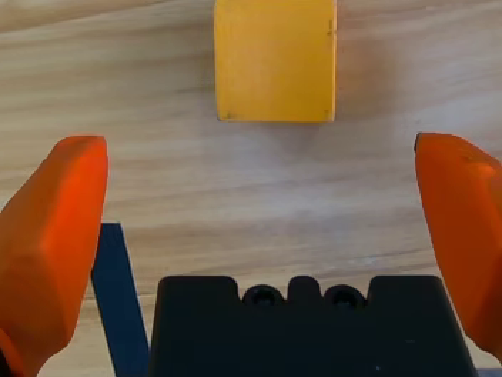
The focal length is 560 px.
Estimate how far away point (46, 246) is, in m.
0.103
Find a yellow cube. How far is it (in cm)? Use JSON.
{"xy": [275, 39], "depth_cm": 17.6}
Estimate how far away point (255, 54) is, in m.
0.178
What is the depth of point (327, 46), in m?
0.174
